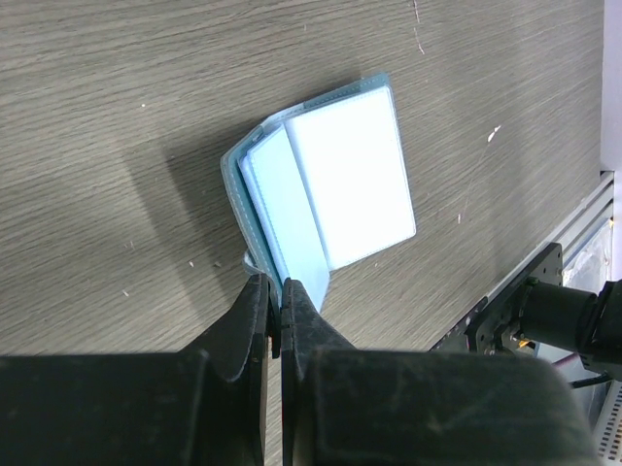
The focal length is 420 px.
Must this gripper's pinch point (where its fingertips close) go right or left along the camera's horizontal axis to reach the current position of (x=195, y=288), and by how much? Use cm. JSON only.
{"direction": "left", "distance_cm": 4.5}

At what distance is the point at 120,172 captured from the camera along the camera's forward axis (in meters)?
0.179

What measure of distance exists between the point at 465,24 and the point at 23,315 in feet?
1.177

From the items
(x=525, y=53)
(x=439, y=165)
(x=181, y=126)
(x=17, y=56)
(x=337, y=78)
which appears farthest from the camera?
(x=525, y=53)

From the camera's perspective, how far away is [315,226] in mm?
240

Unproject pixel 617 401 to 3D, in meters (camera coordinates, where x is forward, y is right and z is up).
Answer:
(0.700, 0.487, -0.269)

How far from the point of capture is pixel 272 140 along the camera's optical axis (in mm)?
197

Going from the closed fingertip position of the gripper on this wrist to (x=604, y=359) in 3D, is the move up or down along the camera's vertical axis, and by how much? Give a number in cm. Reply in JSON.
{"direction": "down", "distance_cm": 9.1}

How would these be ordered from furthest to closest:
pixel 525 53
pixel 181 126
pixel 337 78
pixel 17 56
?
pixel 525 53
pixel 337 78
pixel 181 126
pixel 17 56

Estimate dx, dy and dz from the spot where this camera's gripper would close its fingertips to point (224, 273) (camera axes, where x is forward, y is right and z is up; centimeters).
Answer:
(7.4, -3.2, -0.3)

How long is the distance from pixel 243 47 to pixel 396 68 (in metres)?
0.124

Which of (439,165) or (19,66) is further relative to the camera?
(439,165)

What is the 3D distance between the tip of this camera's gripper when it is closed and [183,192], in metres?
0.080

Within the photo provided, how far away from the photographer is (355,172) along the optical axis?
0.791 ft

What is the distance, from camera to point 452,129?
0.349 metres

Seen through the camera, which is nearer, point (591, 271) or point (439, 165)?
point (439, 165)

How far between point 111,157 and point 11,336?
0.274ft

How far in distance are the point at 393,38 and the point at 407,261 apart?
162mm

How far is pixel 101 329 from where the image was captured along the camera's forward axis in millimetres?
183

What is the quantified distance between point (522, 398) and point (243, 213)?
145mm

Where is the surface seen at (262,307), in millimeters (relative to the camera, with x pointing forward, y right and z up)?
(109, -13, -19)

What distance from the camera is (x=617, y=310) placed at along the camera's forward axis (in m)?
0.388

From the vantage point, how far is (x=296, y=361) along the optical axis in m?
0.074

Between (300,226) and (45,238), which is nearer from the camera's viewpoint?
(45,238)

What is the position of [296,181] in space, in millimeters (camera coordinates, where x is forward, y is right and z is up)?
(222, -8, 27)

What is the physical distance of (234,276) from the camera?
0.745 ft

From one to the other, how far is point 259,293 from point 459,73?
298mm
